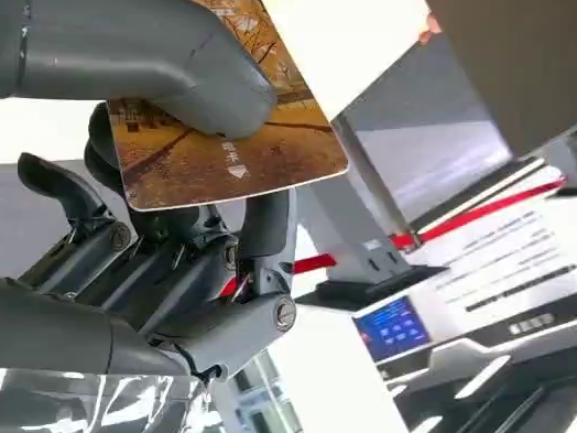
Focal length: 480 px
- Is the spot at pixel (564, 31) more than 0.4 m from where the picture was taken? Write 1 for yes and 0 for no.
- 0
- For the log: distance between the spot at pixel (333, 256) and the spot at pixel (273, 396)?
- 2.30 m
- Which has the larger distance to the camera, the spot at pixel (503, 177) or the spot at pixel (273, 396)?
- The spot at pixel (503, 177)
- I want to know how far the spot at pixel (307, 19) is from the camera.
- 0.50 m
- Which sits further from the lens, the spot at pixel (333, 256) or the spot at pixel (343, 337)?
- The spot at pixel (343, 337)
